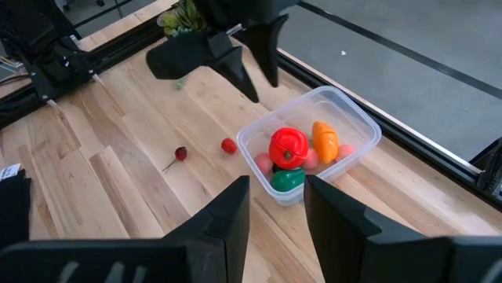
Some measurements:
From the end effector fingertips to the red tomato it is 0.25 m.
